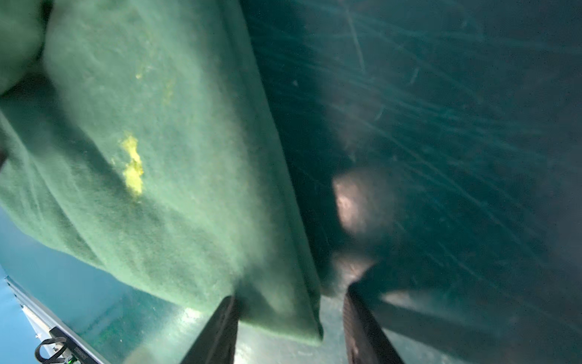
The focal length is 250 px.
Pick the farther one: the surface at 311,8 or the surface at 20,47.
The surface at 20,47 is the more distant one.

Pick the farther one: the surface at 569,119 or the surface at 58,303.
The surface at 58,303 is the more distant one.

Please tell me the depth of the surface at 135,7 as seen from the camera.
Looks like 62mm.

